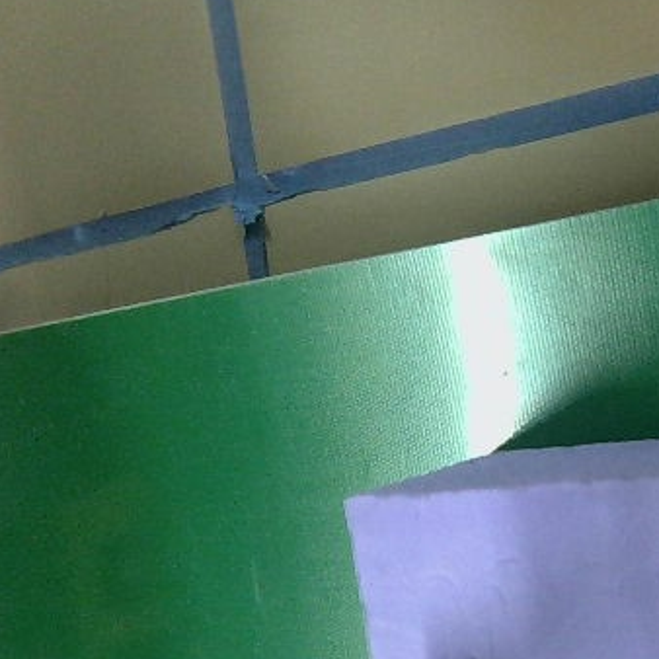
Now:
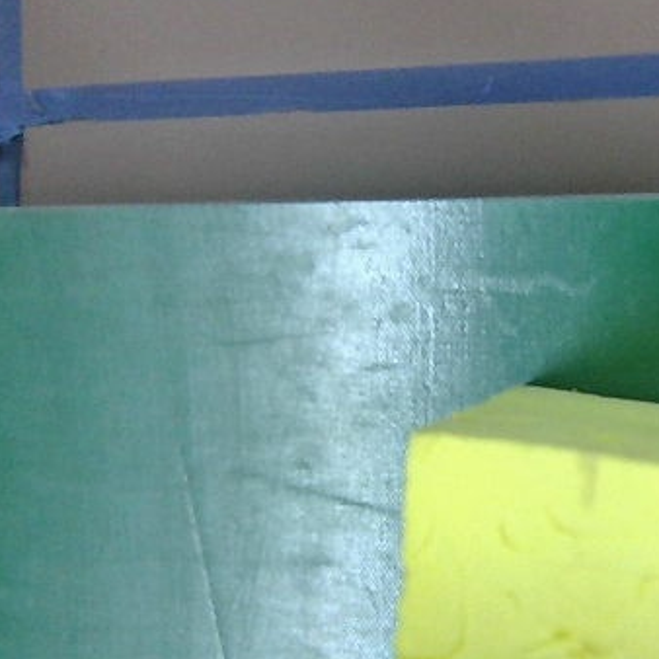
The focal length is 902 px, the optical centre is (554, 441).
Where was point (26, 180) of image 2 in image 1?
[271, 253]
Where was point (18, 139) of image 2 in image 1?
[260, 218]
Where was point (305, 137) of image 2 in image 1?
[503, 171]
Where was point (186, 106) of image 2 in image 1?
[397, 163]
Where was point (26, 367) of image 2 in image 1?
[326, 402]
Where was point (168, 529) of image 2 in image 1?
hidden
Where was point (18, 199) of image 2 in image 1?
[264, 272]
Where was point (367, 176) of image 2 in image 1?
[563, 195]
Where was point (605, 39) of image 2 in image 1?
out of view
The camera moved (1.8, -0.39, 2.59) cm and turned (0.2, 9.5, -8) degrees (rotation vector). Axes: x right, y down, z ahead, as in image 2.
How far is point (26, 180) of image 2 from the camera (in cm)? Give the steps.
Match in image 1: (271, 253)
Lens distortion: small
With the camera's turn undone = (271, 253) rotated by (-0.2, -9.5, 8) degrees = (129, 193)
Parallax in x = 129 - 26 = 103 px
Pixels from centre = 129 - 554 = -425 px
Depth = (focal length * move right - pixels from centre * move ahead) / parallax = (902 * 1.8 - (-425) * 2.59) / 103 = (1623.6 - (-1100.75)) / 103 = 2724.35 / 103 = 26.4 cm
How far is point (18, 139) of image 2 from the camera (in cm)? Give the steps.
Match in image 1: (260, 218)
Lens distortion: small
With the camera's turn undone = (260, 218) rotated by (-0.2, -9.5, 8) degrees = (122, 154)
Parallax in x = 122 - 18 = 104 px
Pixels from centre = 122 - 554 = -432 px
Depth = (focal length * move right - pixels from centre * move ahead) / parallax = (902 * 1.8 - (-432) * 2.59) / 104 = (1623.6 - (-1118.88)) / 104 = 2742.48 / 104 = 26.4 cm
